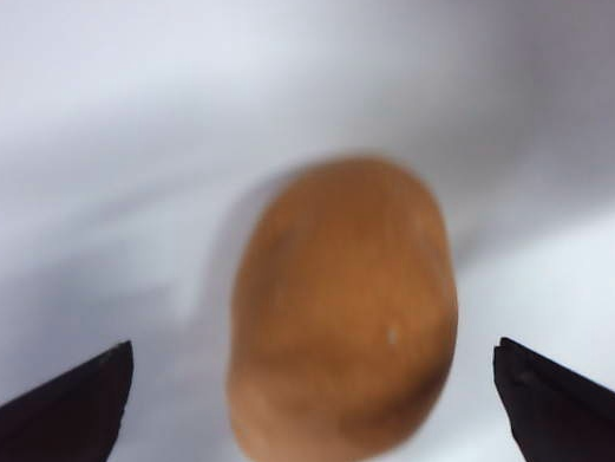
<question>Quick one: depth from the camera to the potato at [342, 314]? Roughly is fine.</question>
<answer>0.14 m</answer>
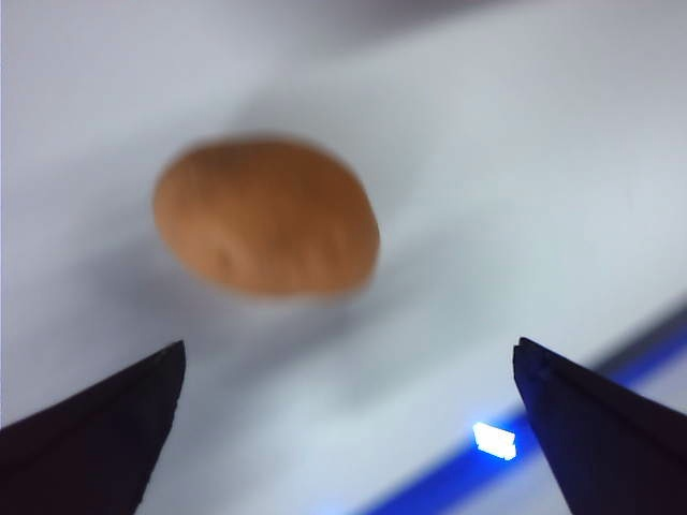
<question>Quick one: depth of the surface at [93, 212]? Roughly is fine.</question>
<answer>0.22 m</answer>
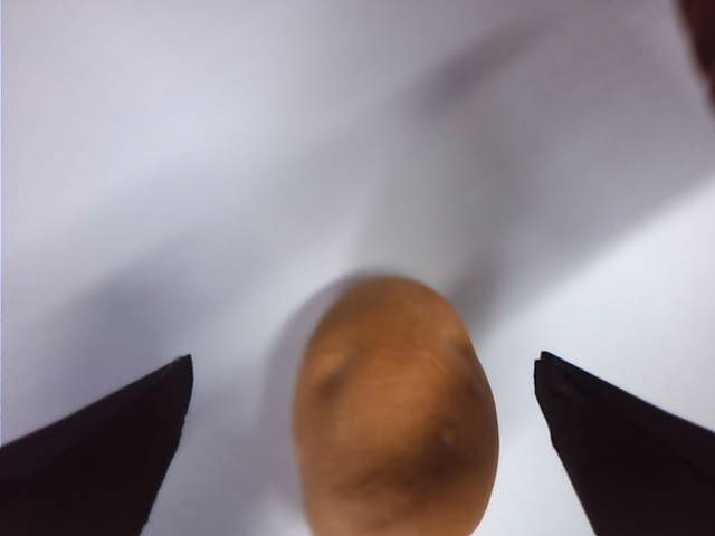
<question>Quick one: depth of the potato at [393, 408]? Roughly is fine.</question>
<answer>0.15 m</answer>
